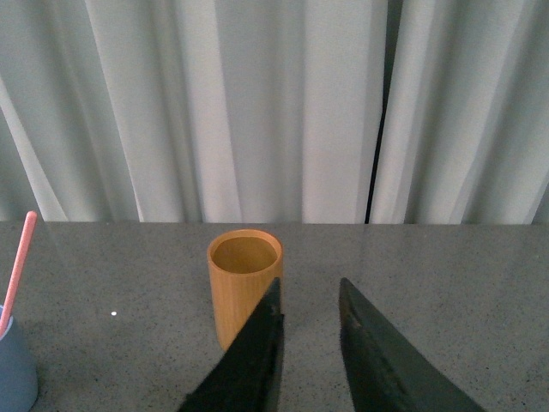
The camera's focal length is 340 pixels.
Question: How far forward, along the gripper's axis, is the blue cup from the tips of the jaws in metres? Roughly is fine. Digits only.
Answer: 0.13

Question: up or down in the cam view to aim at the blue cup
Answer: down

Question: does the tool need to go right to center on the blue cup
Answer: nope

